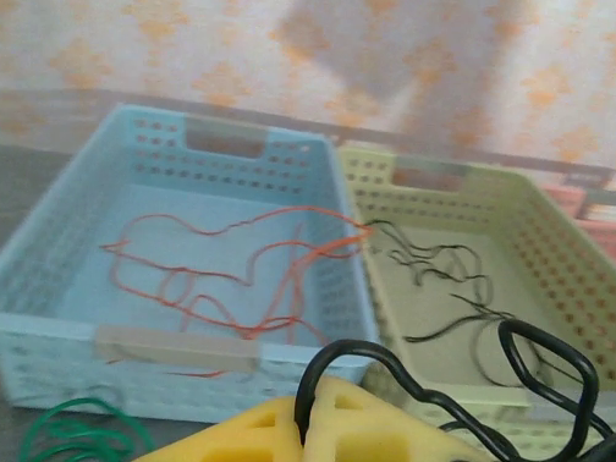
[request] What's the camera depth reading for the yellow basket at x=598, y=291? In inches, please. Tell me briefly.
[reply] Roughly 15.4 inches.
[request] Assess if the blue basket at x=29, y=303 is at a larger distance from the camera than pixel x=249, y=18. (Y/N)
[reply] N
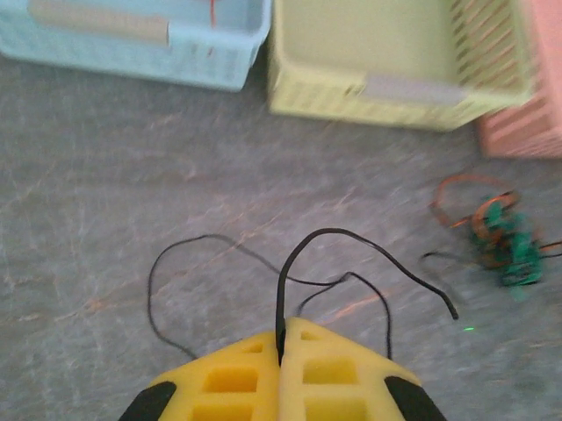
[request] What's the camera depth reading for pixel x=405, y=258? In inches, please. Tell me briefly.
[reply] Roughly 12.4 inches.
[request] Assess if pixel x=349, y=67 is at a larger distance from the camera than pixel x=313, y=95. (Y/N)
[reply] Y
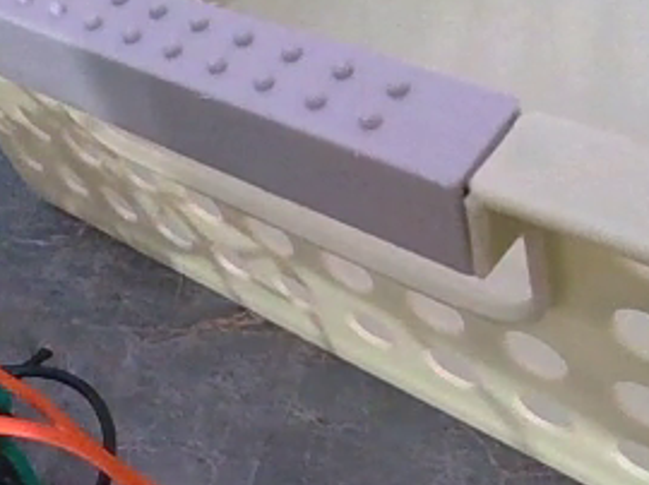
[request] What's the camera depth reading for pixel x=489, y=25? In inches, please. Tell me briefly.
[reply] Roughly 8.4 inches.
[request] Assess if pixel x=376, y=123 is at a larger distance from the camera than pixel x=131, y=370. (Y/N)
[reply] N
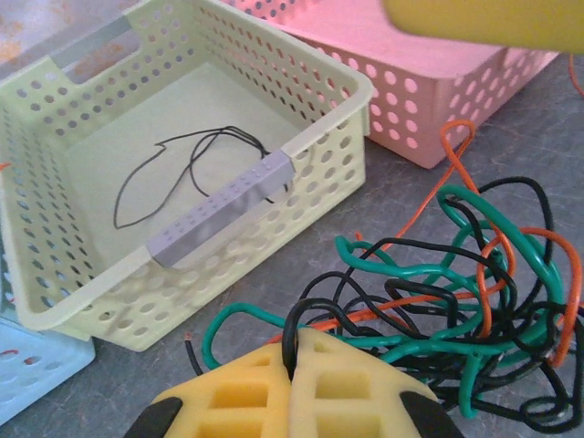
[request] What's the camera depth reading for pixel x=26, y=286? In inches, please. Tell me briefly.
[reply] Roughly 6.8 inches.
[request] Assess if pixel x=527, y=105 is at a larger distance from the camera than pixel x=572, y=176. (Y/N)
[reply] Y
